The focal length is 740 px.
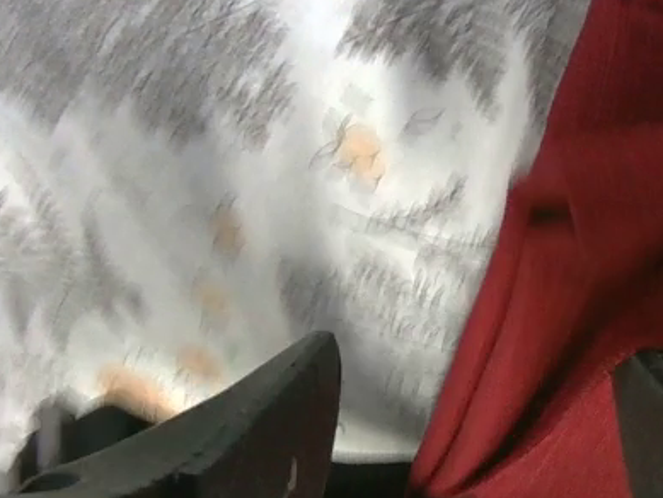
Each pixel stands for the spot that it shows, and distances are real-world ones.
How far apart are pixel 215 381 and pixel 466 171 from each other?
0.158 metres

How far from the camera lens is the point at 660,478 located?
9.9 centimetres

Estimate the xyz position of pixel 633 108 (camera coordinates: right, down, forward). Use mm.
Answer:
(61, -29, 141)

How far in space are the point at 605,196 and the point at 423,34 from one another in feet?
0.180

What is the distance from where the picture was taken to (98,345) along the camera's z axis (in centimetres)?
32.4

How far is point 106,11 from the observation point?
0.681 feet

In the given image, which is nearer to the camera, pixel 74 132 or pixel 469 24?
pixel 469 24

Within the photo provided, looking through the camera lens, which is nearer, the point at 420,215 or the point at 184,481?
the point at 184,481

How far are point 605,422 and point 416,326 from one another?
0.213ft

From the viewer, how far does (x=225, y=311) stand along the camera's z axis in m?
0.267

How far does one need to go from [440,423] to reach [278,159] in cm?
9.1

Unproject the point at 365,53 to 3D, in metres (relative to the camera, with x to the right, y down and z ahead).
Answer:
(0.008, -0.046, 0.176)

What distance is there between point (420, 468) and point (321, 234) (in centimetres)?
8.2

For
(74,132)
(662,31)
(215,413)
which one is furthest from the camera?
(74,132)

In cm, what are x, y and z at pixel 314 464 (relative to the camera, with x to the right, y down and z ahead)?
(-0.2, 3.6, 12.6)

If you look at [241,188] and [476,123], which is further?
[241,188]

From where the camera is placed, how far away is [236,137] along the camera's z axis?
0.213 m

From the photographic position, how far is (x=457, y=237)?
196mm

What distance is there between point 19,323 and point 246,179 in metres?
0.169

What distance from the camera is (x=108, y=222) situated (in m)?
0.267

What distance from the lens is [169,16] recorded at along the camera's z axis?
7.80 inches

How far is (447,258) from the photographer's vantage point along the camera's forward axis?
0.203 meters

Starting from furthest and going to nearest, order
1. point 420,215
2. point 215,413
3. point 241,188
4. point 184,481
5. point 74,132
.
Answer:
point 74,132 → point 241,188 → point 420,215 → point 215,413 → point 184,481
